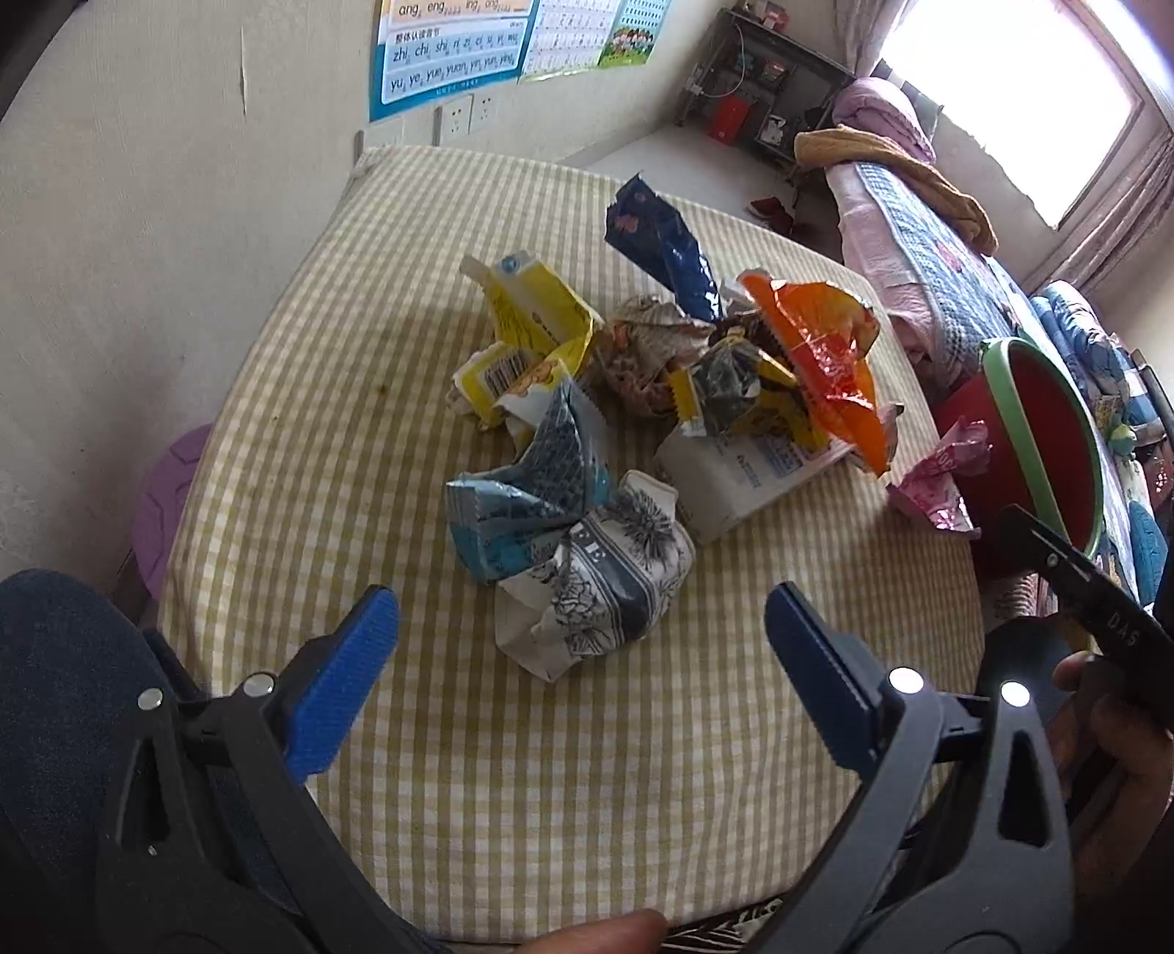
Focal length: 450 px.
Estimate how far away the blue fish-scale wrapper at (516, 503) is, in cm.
17.8
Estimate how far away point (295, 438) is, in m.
0.18
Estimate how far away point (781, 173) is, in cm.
181.3
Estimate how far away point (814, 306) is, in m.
0.20
